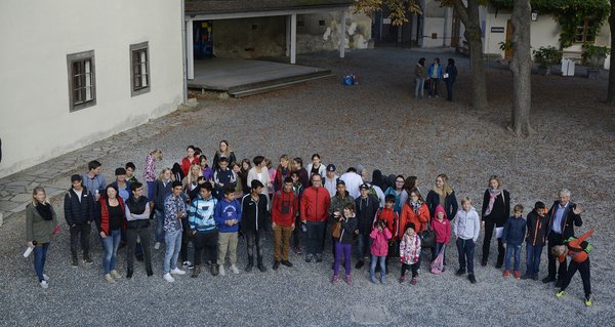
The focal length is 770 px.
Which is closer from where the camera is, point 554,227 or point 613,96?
point 554,227

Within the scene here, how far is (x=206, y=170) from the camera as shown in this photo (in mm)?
13672

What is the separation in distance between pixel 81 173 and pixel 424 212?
8.90 m

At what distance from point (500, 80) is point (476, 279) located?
19.6 meters

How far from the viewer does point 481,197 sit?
53.1ft

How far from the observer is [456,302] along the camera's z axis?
37.7 feet

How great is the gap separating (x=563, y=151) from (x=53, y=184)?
41.1ft

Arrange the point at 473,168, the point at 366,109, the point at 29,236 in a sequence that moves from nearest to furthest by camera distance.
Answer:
the point at 29,236 < the point at 473,168 < the point at 366,109

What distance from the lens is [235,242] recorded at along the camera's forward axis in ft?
40.3

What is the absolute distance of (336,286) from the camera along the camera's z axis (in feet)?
39.4

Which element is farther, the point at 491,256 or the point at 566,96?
the point at 566,96

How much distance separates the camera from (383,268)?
40.1 ft

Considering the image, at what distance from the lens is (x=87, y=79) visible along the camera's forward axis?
19953mm

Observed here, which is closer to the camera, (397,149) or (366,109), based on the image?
(397,149)

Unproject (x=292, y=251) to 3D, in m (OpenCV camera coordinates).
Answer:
(-0.26, 1.53, 13.35)

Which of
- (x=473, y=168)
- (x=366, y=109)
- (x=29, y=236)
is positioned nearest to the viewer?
(x=29, y=236)

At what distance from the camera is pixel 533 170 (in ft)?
60.0

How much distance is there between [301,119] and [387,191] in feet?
33.8

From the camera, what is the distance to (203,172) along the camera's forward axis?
44.5ft

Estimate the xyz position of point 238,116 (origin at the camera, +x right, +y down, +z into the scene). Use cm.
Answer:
(-210, -143, 2345)

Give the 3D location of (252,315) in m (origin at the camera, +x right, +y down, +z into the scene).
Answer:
(-0.78, 2.16, 10.98)

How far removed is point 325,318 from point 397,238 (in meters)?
2.06

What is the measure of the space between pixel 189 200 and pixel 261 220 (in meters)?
1.35
